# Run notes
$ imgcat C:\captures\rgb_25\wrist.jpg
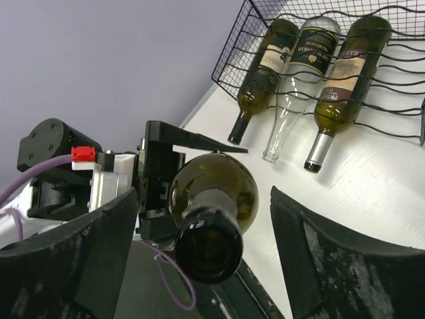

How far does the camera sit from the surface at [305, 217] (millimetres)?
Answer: 99 mm
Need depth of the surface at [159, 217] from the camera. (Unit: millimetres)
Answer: 280 mm
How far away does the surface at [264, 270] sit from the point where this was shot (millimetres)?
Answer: 516 mm
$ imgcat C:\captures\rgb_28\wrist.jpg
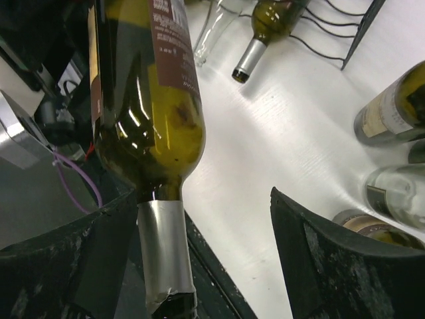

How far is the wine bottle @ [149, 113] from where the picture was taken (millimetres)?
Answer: 148 mm
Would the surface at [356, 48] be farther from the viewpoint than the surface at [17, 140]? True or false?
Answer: true
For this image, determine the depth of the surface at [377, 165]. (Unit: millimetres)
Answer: 422 mm
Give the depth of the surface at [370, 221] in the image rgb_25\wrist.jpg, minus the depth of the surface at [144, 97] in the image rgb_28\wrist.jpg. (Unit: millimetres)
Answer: 288 mm
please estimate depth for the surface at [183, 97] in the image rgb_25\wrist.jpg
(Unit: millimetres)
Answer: 769 mm
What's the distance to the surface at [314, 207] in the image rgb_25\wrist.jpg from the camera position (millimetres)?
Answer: 495 mm
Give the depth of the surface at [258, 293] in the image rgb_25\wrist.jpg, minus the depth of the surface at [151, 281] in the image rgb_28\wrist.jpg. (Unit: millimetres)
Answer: 370 mm
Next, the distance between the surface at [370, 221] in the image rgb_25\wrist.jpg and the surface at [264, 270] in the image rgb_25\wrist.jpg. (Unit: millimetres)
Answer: 217 mm
